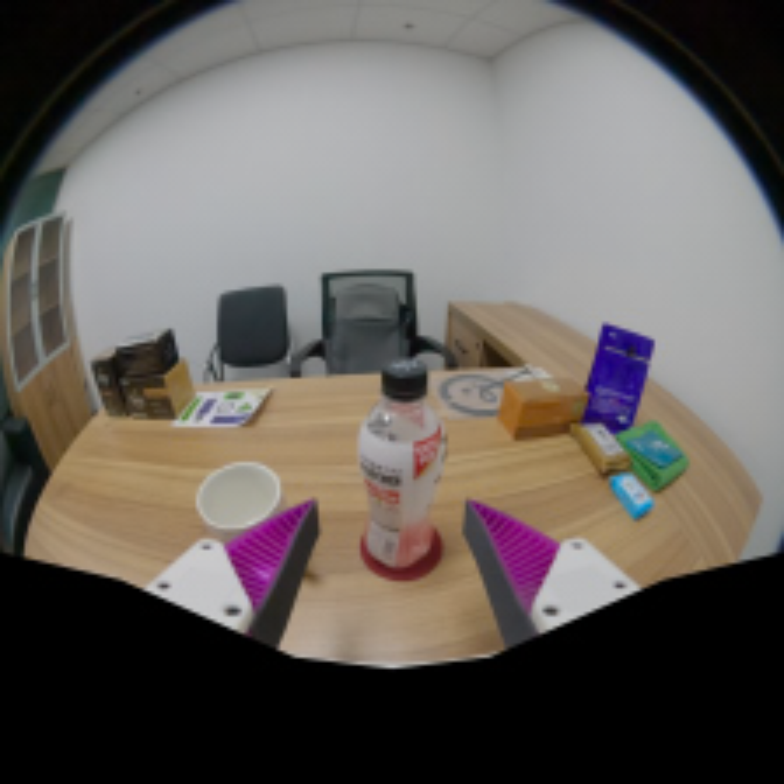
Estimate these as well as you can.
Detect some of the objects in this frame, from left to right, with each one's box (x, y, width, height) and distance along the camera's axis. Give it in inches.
- black cardboard box: [116, 329, 62, 49]; 17.2 in
- black cardboard box: [119, 360, 77, 60]; 18.4 in
- white booklet: [175, 388, 98, 39]; 21.6 in
- white cup: [196, 462, 88, 80]; 11.3 in
- black office chair: [203, 284, 87, 98]; 53.7 in
- black office chair: [290, 270, 168, 108]; 47.9 in
- plastic drink bottle: [357, 360, 91, 218]; 7.9 in
- dark red coaster: [360, 528, 81, 53]; 11.2 in
- white booklet: [434, 364, 116, 56]; 24.7 in
- brown wooden box: [497, 378, 91, 60]; 17.6 in
- purple pouch: [581, 326, 73, 108]; 18.3 in
- blue small packet: [609, 472, 45, 46]; 12.8 in

